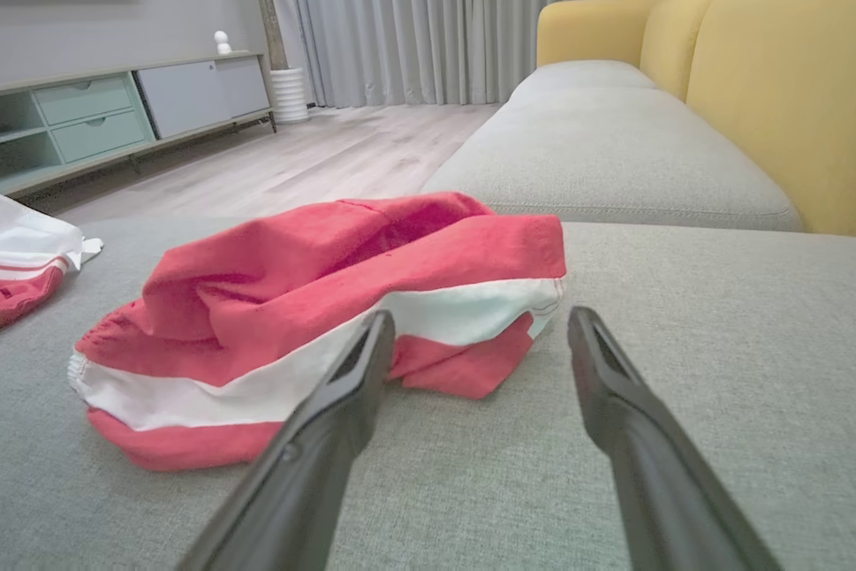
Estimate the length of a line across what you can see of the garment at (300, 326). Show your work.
True size ≈ 25.9 cm
Edges: (75, 388), (563, 255)
Size in the image = √((563 − 75)² + (388 − 255)²) = 506 px
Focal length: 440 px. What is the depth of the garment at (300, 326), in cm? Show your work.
Distance = focal length × true size / size in the image = 440 × 25.9 / 506 = 22.5 cm
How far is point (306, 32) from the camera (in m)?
3.577
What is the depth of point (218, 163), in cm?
226.7
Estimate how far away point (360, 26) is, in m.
3.481
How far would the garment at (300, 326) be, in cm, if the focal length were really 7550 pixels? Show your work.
Distance = focal length × true size / size in the image = 7550 × 25.9 / 506 = 386.5 cm
